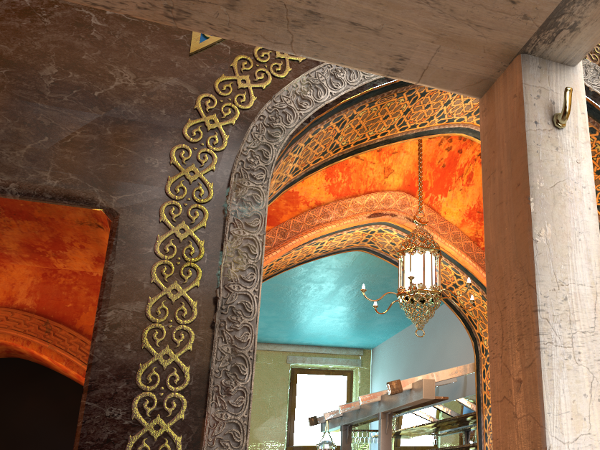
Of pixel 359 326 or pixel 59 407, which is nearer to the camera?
pixel 59 407

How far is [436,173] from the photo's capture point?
24.5 ft

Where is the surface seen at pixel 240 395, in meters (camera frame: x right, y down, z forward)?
(-0.28, 0.86, 3.17)

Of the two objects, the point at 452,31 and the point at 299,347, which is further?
the point at 299,347

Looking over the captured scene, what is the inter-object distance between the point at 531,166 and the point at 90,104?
280 centimetres

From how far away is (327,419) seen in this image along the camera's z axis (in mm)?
11096

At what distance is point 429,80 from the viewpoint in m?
1.82

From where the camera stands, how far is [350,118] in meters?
4.45

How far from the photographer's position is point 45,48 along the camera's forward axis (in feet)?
12.4

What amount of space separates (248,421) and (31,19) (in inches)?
98.5

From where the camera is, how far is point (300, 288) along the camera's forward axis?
10.4 meters

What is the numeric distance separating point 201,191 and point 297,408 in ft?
37.6

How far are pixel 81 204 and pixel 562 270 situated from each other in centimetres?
270

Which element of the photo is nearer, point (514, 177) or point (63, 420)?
point (514, 177)

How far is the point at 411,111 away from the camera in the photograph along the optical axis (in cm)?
489

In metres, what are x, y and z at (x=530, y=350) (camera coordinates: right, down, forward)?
(0.55, 0.30, 1.38)

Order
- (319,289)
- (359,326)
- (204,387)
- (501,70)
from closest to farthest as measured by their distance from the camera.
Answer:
(501,70), (204,387), (319,289), (359,326)

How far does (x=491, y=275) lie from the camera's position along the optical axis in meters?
1.63

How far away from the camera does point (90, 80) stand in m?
3.76

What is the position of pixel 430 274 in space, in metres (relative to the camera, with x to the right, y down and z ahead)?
(1.31, 0.49, 6.07)

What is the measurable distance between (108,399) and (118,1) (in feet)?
6.78

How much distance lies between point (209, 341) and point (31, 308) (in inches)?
142

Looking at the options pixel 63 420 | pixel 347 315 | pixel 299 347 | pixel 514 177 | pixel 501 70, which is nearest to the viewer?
pixel 514 177
